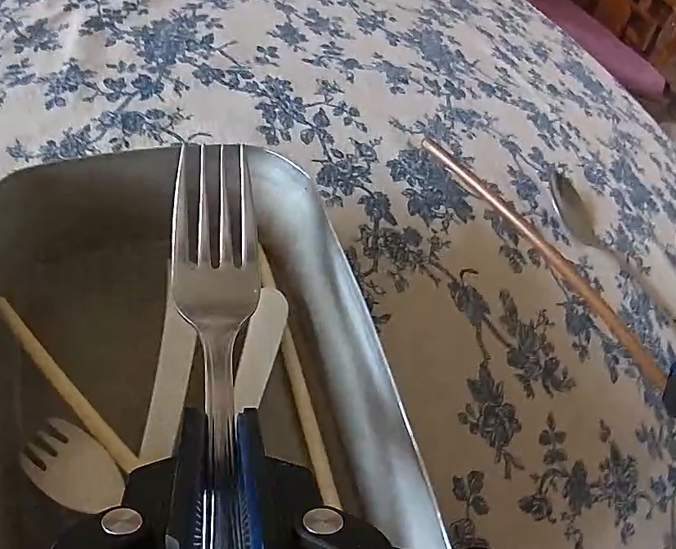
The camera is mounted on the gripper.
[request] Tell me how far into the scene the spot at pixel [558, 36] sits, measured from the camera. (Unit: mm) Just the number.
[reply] 593
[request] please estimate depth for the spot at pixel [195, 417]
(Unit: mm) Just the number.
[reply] 111
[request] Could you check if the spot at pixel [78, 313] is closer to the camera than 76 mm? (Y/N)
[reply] N.
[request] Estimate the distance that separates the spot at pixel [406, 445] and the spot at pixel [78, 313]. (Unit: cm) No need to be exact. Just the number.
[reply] 13
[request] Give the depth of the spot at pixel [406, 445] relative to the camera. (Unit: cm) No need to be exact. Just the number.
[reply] 13
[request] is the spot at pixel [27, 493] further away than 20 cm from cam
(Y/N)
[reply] N.
